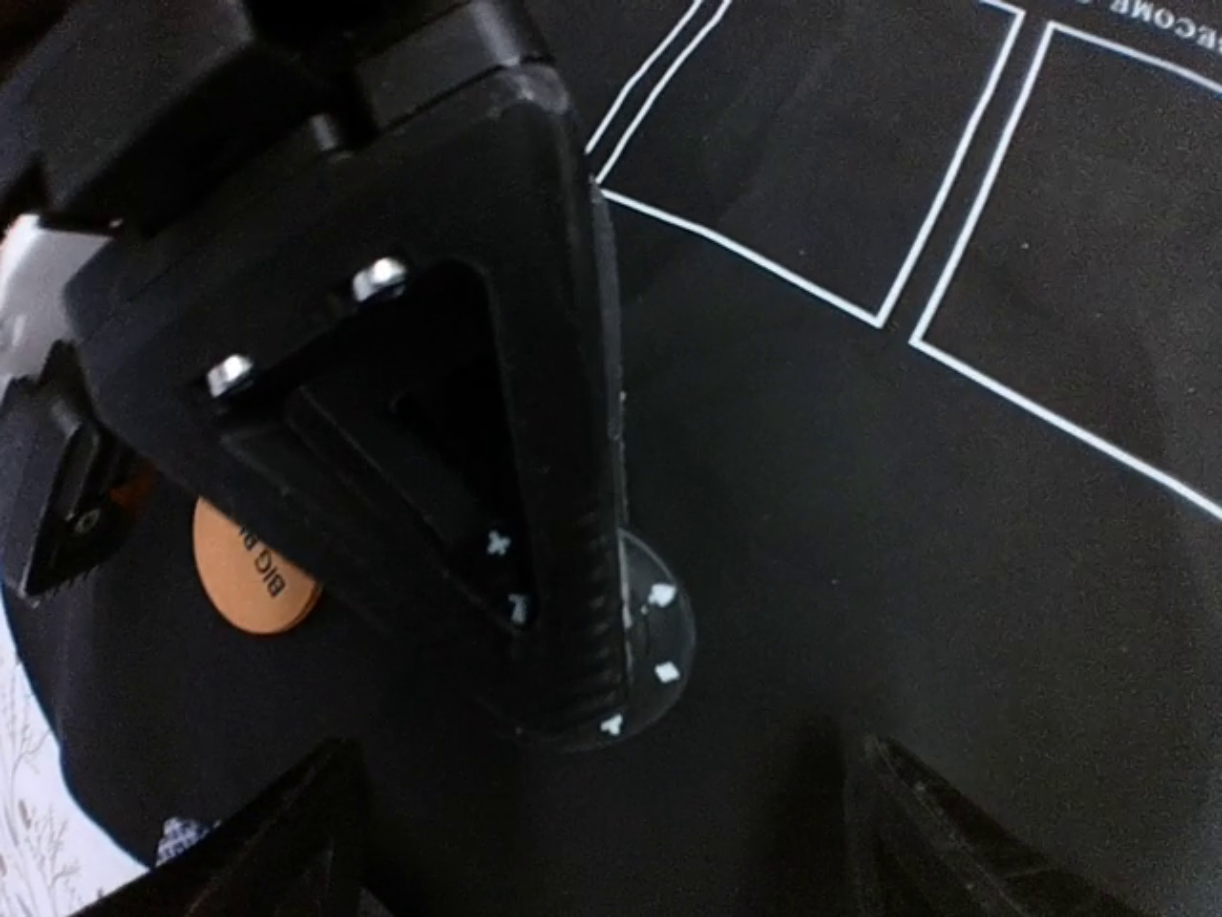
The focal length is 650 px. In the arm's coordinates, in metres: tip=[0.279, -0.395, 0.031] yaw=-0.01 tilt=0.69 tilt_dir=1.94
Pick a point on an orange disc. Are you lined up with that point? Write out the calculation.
Orange disc: pixel (260, 593)
Spot straight below the gripper: (642, 745)
Gap right in the image: about -0.096 m
Gap up in the image: about 0.026 m
Image right, in the arm's axes = (cos(yaw), sin(yaw)) = (cos(-0.01), sin(-0.01)) = (1.000, -0.010)
Image up, in the arm's axes = (-sin(yaw), cos(yaw)) = (0.010, 1.000)
Move = gap right * image right + gap up * image up = -0.096 * (1.000, -0.010) + 0.026 * (0.010, 1.000) = (-0.096, 0.027) m
Goal = tip + move = (0.279, -0.395) + (-0.096, 0.027) = (0.183, -0.368) m
Distance to move = sqrt((-0.096)^2 + 0.027^2) = 0.100 m
Lined up (within 0.02 m)? 0.100 >= 0.02, so no
